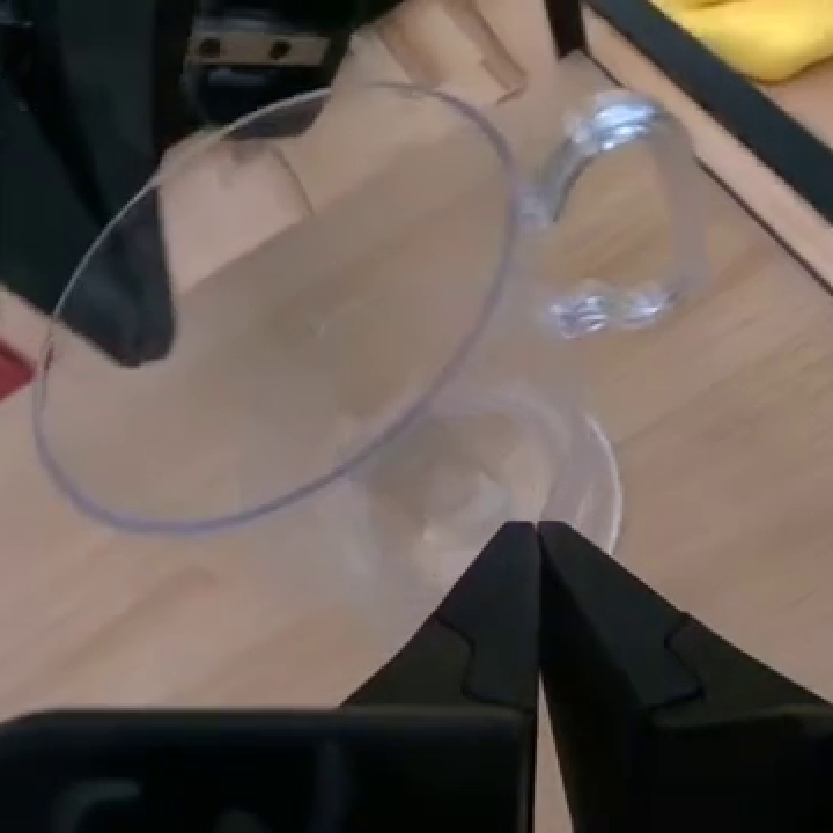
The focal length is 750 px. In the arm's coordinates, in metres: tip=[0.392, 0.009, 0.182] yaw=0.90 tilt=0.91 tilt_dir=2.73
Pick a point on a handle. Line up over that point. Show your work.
Handle: at (600, 299)
Spot straight below the gripper: (616, 637)
Gap right in the image ≈ 0.004 m
Gap up in the image ≈ 0.089 m
Image right, in the arm's axes = (cos(yaw), sin(yaw)) = (cos(0.90), sin(0.90)) = (0.622, 0.783)
Image up, in the arm's axes = (-sin(yaw), cos(yaw)) = (-0.783, 0.622)
Move = gap right · image right + gap up · image up = 0.004 · (0.622, 0.783) + 0.089 · (-0.783, 0.622) = (-0.067, 0.058) m
New position = tip + move = (0.392, 0.009) + (-0.067, 0.058) = (0.325, 0.067) m
Length of the move = √((-0.067)² + 0.058²) = 0.089 m
Lined up already (within 0.02 m)? 0.089 ≥ 0.02, so no
